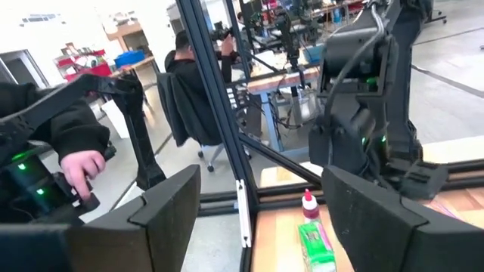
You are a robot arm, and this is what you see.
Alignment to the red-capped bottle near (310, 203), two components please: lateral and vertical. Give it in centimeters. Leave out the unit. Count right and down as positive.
(+13.1, +25.3)
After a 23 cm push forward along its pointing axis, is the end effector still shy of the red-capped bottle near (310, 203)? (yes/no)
Yes.
